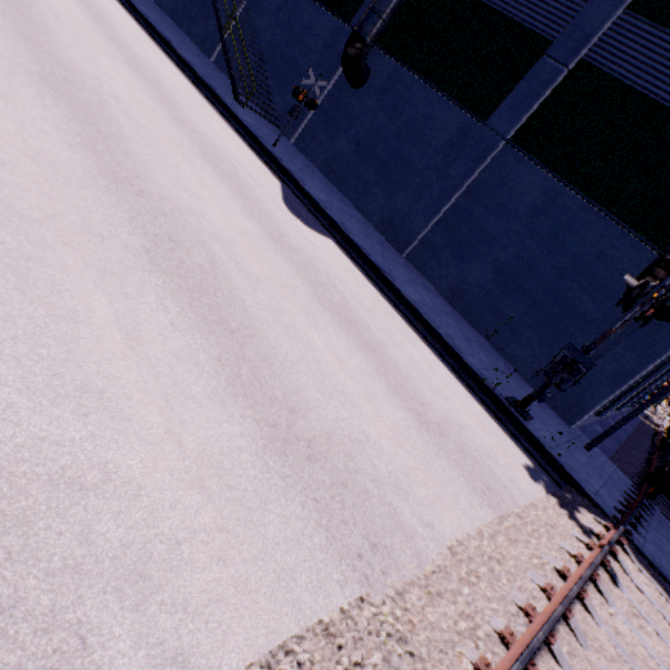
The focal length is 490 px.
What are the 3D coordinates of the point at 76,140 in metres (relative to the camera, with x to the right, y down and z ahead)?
(-4.04, -3.01, 7.49)

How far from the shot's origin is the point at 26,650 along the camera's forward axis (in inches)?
91.6

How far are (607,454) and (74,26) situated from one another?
20.2m

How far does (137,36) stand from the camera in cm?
1837

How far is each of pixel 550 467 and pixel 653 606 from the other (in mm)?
3132

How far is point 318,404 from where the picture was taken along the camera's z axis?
6327 millimetres

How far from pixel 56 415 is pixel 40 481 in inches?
23.7

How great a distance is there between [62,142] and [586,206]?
46.6 ft

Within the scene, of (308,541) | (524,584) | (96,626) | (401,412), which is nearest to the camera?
(96,626)

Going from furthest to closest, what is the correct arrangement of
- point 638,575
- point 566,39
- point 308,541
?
point 566,39 > point 638,575 > point 308,541

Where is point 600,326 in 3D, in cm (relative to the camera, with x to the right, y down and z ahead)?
(763, -21, 1492)

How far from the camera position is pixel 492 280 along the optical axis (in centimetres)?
1672

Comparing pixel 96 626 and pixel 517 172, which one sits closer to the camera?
pixel 96 626

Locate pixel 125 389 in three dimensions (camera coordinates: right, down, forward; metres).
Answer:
(-1.85, 0.48, 4.18)

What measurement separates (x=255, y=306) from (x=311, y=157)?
15880 millimetres

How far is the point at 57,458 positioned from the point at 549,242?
51.5 feet

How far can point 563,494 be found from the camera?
10.2 metres

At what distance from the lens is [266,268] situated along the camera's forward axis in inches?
349

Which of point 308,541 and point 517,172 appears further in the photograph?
point 517,172

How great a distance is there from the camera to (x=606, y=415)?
23354 millimetres

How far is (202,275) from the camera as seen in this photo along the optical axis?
688 centimetres

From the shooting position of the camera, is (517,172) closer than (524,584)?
No

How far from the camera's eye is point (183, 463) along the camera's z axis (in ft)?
13.1
